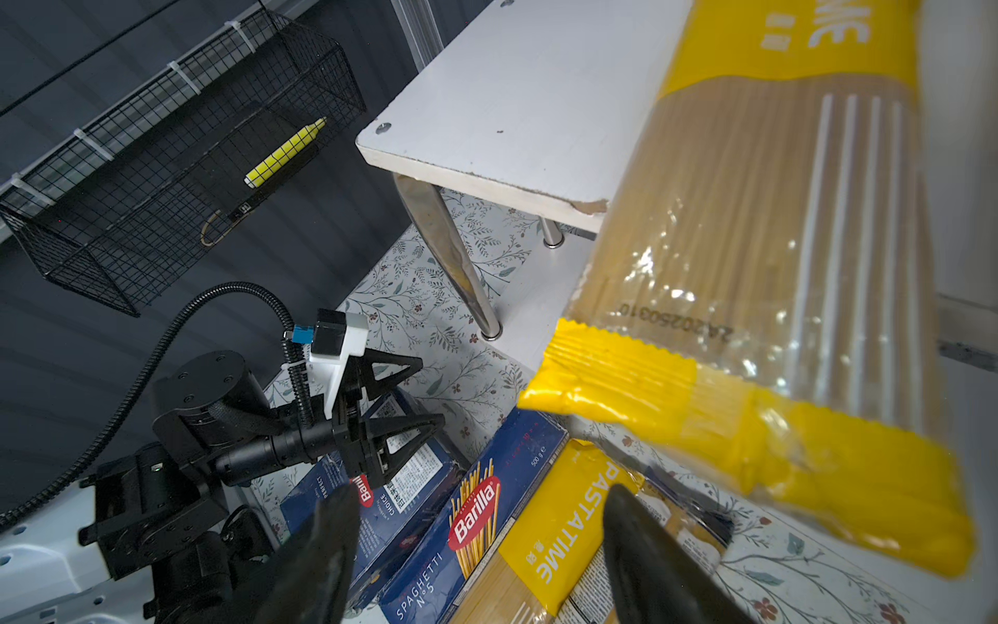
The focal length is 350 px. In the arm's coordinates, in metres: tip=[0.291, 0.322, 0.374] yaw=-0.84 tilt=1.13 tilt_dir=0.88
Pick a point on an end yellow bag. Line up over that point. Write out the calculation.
End yellow bag: at (746, 332)
Spot straight below the gripper: (576, 559)
Gap right in the image ~ 0.072 m
Gap up in the image ~ 0.028 m
Image right, in the arm's axes = (cos(yaw), sin(yaw)) = (cos(-0.84), sin(-0.84)) = (0.667, -0.745)
Image up, in the arm's axes = (-sin(yaw), cos(yaw)) = (0.745, 0.667)
Move = gap right * image right + gap up * image up = 0.072 * (0.667, -0.745) + 0.028 * (0.745, 0.667) = (0.069, -0.035) m
Target = tip + move = (0.291, 0.322) + (0.069, -0.035) = (0.360, 0.287) m
Length of the move = sqrt(0.069**2 + (-0.035)**2) = 0.077 m
Lined up before moving (within 0.02 m)? 0.077 >= 0.02, so no
